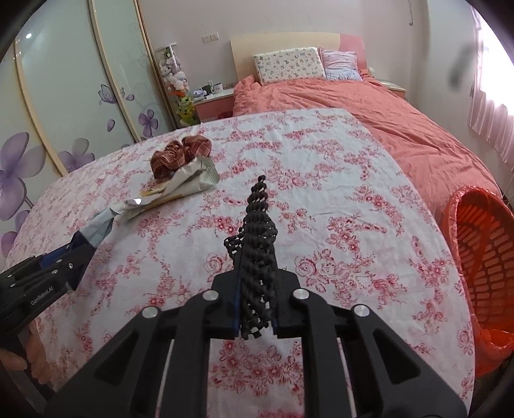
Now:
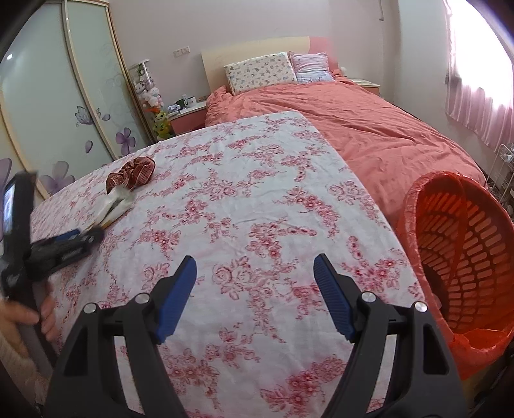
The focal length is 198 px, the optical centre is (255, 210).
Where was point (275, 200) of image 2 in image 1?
[347, 196]
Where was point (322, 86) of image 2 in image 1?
[351, 84]
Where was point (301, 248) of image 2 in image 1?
[376, 243]
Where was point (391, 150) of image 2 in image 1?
[419, 157]
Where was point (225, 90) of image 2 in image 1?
[254, 79]
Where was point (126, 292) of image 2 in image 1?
[186, 284]
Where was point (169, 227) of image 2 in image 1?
[235, 214]
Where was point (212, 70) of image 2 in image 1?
[240, 59]
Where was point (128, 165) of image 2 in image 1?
[176, 143]
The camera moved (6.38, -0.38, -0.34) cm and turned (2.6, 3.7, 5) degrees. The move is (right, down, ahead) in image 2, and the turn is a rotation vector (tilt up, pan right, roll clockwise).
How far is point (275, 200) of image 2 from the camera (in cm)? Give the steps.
Same point in image 1: (347, 196)
Lens distortion: too large to triangulate
Depth by eye ~ 20.9 cm
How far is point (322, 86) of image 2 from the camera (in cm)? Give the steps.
Same point in image 1: (351, 84)
Lens distortion: too large to triangulate
Depth by eye ~ 151.0 cm
